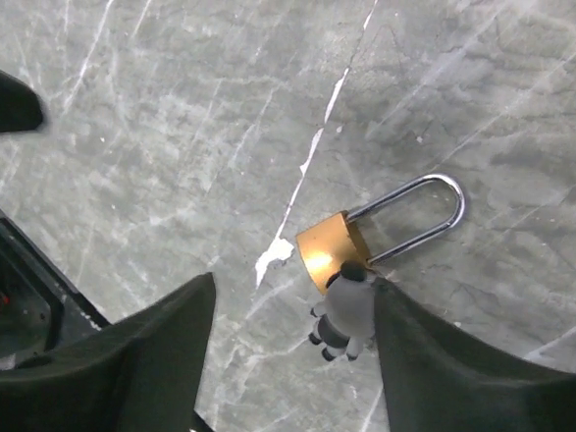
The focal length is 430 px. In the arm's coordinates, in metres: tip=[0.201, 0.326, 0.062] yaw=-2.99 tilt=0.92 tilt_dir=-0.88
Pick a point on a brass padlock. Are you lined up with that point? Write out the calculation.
Brass padlock: at (330, 243)
Spot straight below the gripper: (333, 272)
Offset right in the picture ~ -0.006 m
Offset up in the picture ~ 0.011 m
Picture right, in the arm's axes = (cos(yaw), sin(yaw)) = (cos(-2.99), sin(-2.99)) = (-0.989, -0.151)
Picture up, in the arm's axes = (-sin(yaw), cos(yaw)) = (0.151, -0.989)
Move = offset right * picture right + offset up * picture up = -0.006 * (-0.989, -0.151) + 0.011 * (0.151, -0.989) = (0.008, -0.010) m
Target = tip + move = (0.201, 0.326) + (0.008, -0.010) = (0.209, 0.316) m
Distance to move = sqrt(0.008**2 + (-0.010)**2) = 0.013 m
Lined up (within 0.02 m)? 0.013 < 0.02, so yes
